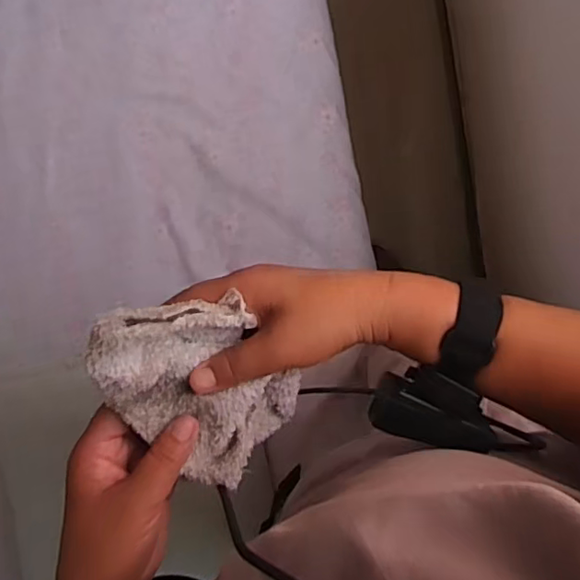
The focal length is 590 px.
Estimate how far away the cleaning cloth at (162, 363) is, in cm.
34.0
